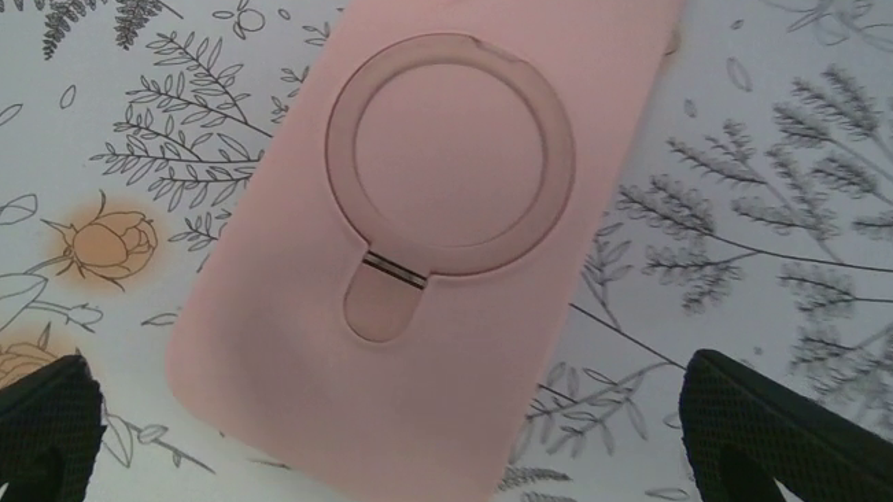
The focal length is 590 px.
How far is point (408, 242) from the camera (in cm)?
12.8
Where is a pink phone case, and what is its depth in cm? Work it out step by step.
Pixel: (375, 313)
Opposite edges: (284, 123), (586, 252)
Size in the image = √((586 - 284)² + (252 - 123)²) = 328 px
Physical size ≈ 7.3 cm
Distance from the camera = focal length × physical size / size in the image = 590 × 7.3 / 328 = 13.1 cm
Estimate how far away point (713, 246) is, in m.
0.144
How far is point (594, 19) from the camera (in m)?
0.143
